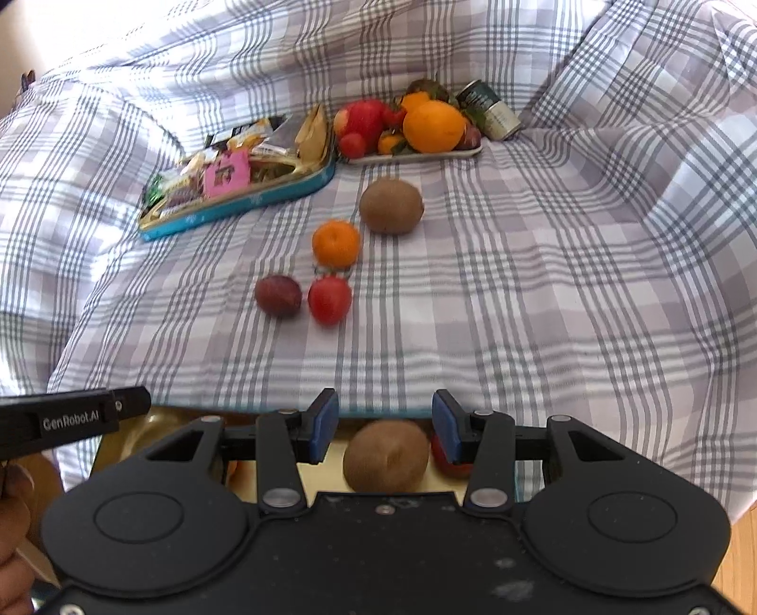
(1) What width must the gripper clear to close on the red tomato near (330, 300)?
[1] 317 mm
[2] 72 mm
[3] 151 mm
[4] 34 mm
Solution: [4] 34 mm
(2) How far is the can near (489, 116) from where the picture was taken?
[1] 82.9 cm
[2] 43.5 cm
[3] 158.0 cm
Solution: [2] 43.5 cm
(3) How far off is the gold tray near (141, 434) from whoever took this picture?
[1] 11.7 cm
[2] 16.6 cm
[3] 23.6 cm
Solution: [3] 23.6 cm
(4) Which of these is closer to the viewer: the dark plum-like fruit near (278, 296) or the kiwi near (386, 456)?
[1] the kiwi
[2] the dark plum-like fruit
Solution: [1] the kiwi
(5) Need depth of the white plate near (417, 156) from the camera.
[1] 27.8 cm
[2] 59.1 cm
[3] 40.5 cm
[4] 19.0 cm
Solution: [3] 40.5 cm
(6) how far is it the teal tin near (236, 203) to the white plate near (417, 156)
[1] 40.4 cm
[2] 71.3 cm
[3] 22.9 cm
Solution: [3] 22.9 cm
